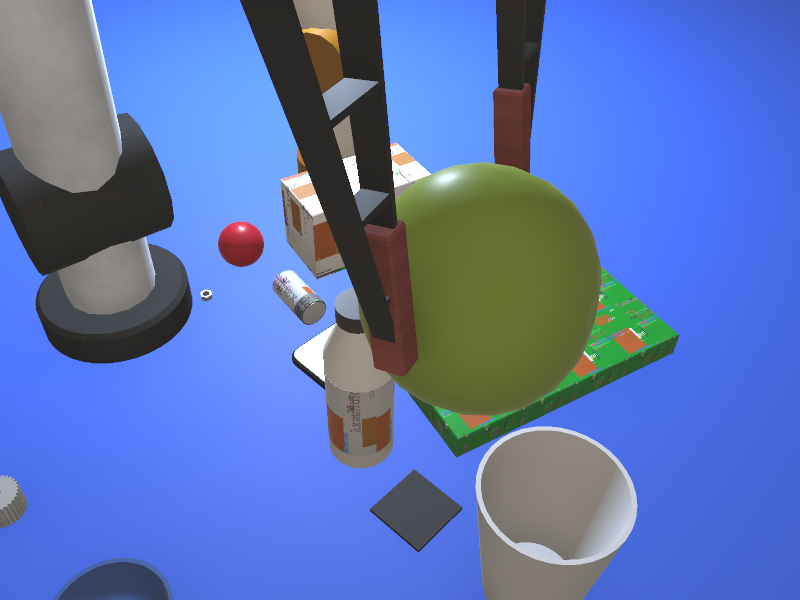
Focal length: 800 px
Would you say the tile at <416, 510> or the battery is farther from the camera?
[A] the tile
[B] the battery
[B]
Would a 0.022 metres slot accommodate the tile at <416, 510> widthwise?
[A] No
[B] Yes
[A]
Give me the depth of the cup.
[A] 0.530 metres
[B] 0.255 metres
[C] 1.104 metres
[A]
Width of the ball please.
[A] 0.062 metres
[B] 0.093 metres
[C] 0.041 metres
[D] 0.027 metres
[C]
